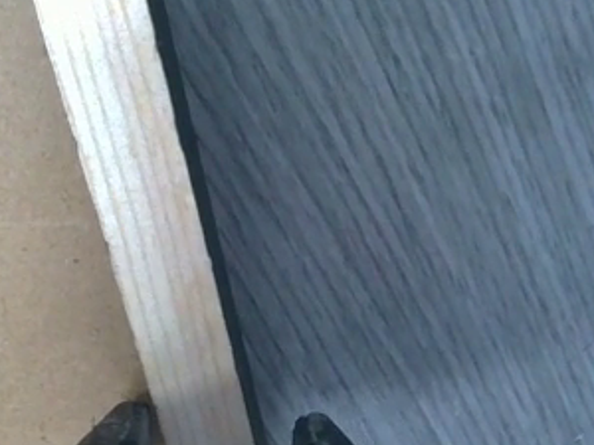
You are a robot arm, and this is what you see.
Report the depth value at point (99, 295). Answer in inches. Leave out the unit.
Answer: 5.4
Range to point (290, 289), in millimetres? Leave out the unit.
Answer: 146
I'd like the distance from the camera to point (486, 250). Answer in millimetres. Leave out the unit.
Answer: 147
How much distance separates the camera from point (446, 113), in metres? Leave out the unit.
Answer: 0.138
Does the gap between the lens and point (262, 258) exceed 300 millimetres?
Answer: No.
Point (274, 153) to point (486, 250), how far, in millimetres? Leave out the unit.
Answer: 40
